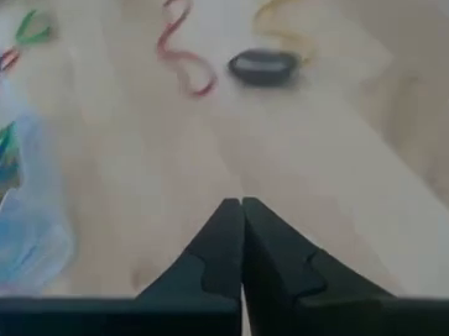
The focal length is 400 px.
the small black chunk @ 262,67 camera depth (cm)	30.3
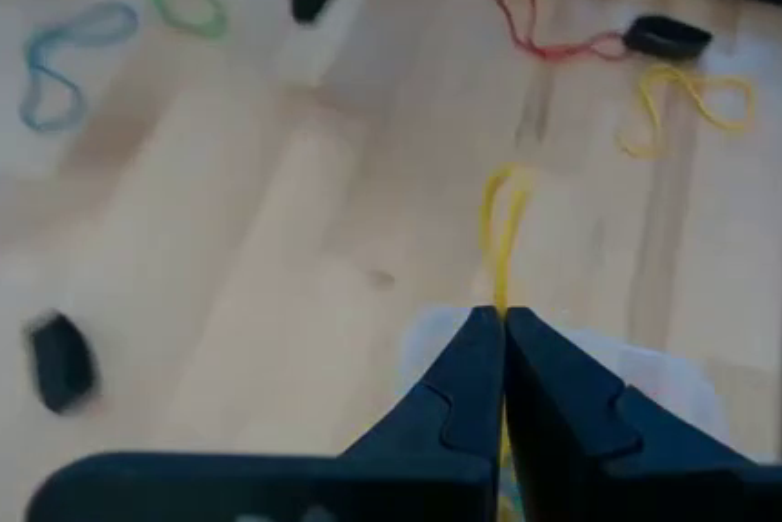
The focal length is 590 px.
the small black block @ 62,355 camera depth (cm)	31.3
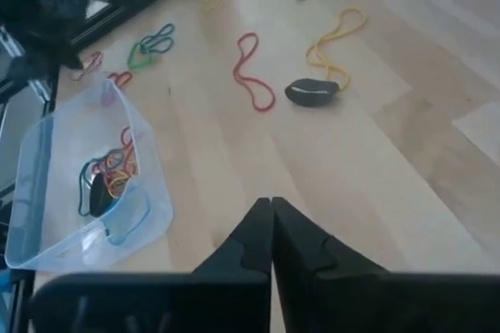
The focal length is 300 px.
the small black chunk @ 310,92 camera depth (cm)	30.7
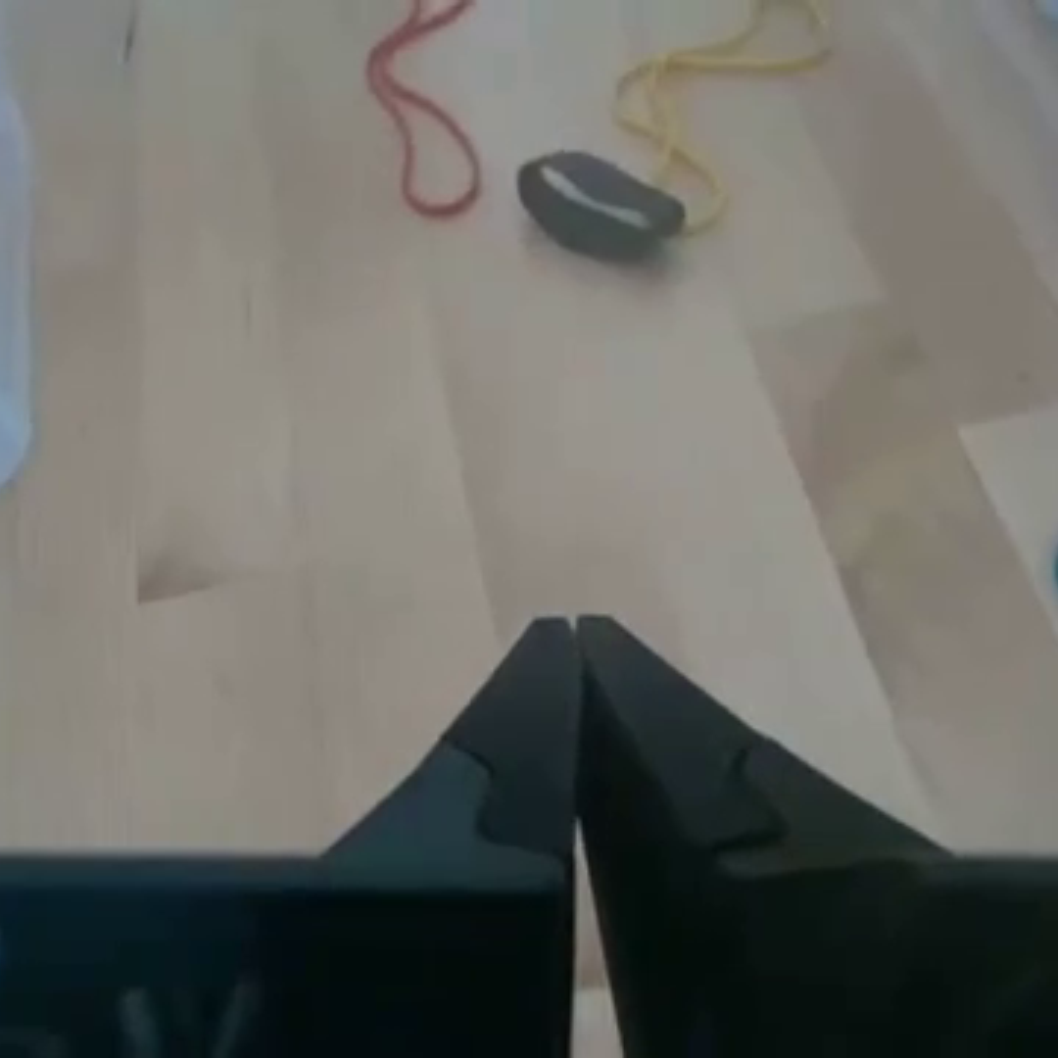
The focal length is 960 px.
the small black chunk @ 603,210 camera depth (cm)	30.0
